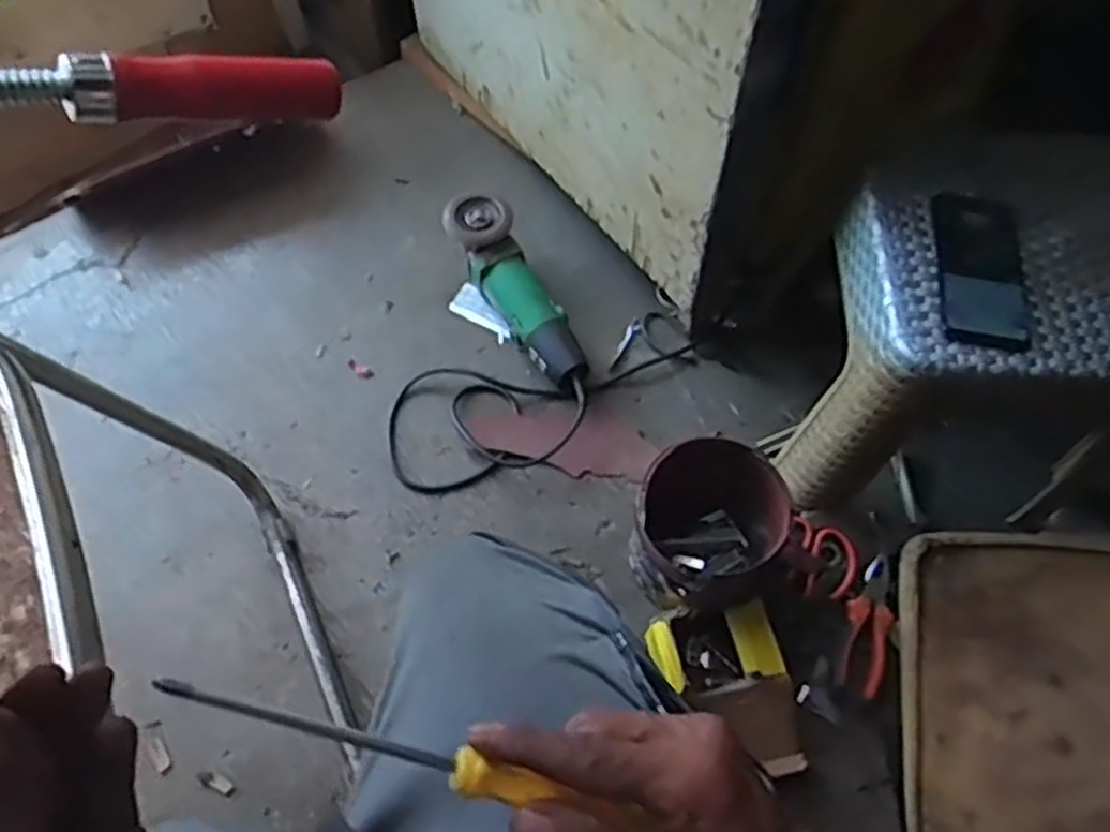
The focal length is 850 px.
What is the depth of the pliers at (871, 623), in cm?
93.7
